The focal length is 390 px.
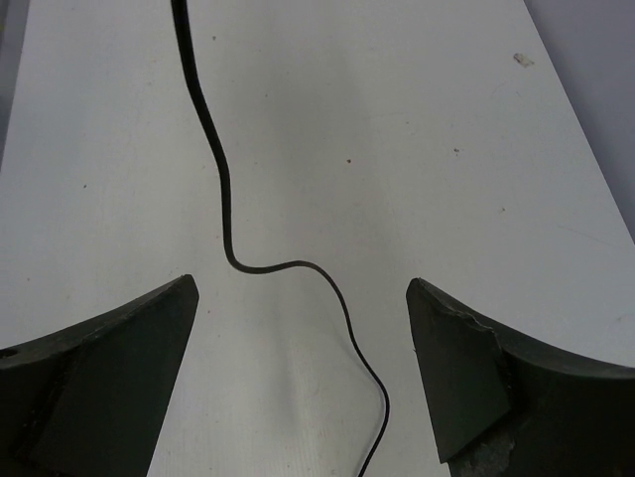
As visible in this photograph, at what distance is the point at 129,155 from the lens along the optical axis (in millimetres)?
400

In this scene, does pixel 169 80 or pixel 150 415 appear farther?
pixel 169 80

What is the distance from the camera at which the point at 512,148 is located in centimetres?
49.8

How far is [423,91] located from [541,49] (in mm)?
235

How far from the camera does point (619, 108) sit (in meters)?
0.492

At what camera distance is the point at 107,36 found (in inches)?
17.81

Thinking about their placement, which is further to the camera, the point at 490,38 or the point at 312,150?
the point at 490,38

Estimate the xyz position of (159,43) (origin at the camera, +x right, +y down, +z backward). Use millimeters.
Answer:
(-190, -241, -462)

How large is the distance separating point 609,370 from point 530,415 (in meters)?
0.016

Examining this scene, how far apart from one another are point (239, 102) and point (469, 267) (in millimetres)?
320

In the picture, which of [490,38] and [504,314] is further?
[490,38]

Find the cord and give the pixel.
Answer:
(230,253)

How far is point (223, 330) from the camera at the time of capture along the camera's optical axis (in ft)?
1.157

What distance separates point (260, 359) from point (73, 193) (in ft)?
0.795

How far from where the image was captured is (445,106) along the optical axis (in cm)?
50.5

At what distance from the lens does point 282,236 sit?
1.304ft

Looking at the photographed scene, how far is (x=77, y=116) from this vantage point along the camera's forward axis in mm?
407

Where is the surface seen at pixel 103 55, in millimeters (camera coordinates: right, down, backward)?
(-246, -217, -441)
